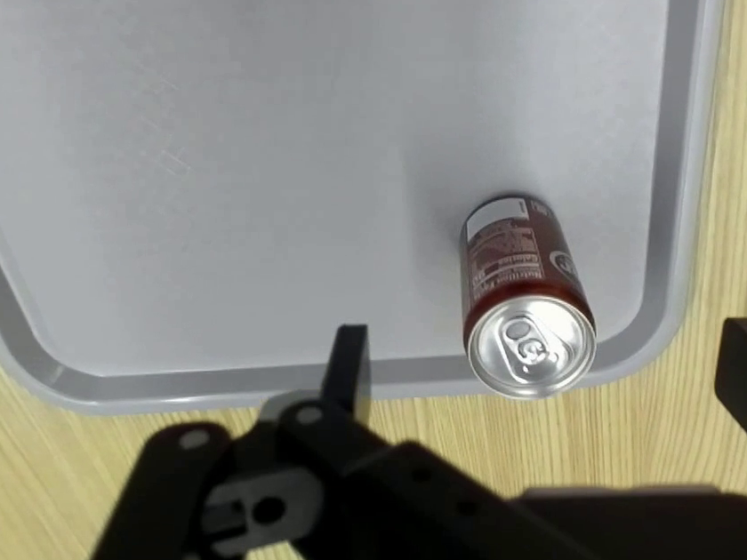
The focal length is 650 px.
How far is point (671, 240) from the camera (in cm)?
34.8
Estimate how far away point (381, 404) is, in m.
0.432
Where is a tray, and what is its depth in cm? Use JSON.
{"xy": [247, 140], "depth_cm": 34.0}
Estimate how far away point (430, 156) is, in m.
0.342
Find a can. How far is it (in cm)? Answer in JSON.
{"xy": [515, 263], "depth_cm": 28.4}
